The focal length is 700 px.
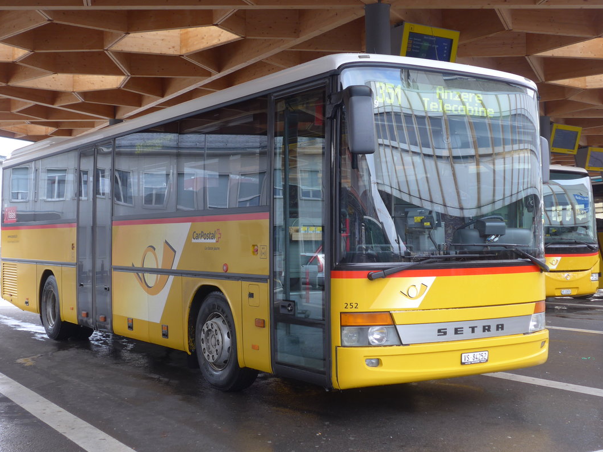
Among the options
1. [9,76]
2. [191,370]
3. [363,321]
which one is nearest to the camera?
[363,321]

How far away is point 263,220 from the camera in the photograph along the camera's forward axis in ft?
22.8

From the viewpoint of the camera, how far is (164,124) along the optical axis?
8929 mm

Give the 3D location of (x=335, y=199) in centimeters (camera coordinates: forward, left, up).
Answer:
(602, -30, 23)

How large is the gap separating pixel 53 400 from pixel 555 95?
53.7 feet

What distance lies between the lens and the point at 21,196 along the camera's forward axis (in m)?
13.4

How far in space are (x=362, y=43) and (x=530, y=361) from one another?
8.88 metres

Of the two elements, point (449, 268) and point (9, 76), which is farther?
point (9, 76)

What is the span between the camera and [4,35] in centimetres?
1246

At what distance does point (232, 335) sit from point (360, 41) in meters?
8.31

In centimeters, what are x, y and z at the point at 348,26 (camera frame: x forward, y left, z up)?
(1383, -94, 395)

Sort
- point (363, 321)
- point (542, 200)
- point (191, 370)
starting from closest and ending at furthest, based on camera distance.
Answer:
point (363, 321), point (542, 200), point (191, 370)

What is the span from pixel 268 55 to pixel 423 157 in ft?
27.2

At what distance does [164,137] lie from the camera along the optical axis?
8.91 meters

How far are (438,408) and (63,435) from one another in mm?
3533

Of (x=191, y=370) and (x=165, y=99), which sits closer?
(x=191, y=370)

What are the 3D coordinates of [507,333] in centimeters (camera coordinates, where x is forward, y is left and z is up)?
(651, -191, -99)

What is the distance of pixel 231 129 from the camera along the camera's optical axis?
7649mm

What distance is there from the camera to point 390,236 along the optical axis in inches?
236

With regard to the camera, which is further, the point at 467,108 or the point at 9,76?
the point at 9,76

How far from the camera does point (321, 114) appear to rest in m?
6.28

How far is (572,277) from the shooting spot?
16.2 metres

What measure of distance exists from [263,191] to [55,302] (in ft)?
21.2
